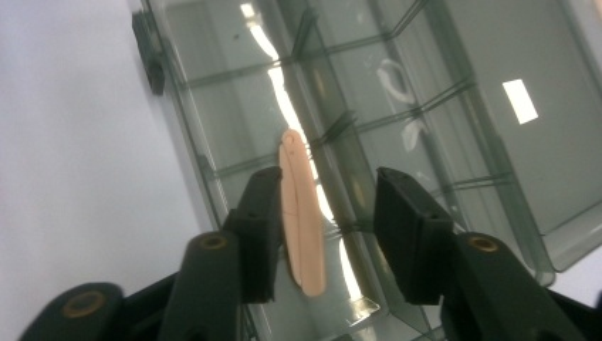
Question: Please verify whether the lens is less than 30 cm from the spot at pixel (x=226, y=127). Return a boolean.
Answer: True

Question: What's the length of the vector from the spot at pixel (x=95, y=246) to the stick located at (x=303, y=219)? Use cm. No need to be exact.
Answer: 10 cm.

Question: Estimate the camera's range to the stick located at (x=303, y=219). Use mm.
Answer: 148 mm.

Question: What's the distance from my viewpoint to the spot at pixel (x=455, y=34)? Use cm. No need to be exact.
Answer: 15 cm.

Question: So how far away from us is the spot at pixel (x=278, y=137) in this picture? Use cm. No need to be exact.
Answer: 16 cm.

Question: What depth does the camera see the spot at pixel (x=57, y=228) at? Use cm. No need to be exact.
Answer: 14 cm.

